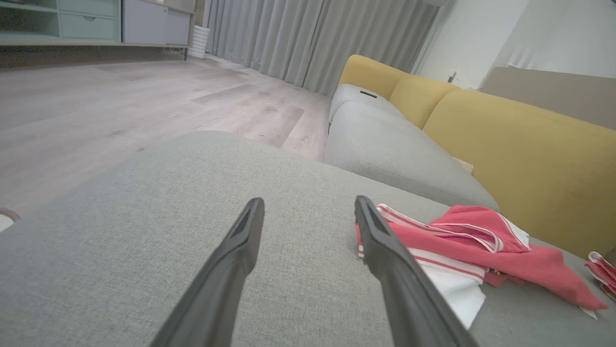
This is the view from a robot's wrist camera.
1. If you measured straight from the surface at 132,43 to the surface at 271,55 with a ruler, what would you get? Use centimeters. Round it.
205 cm
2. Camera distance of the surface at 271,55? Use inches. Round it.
139 in
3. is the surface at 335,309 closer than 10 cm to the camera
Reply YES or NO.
NO
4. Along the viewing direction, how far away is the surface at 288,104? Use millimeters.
2419 mm
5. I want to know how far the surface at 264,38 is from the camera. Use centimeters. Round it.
344 cm
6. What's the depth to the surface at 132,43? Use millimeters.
1851 mm
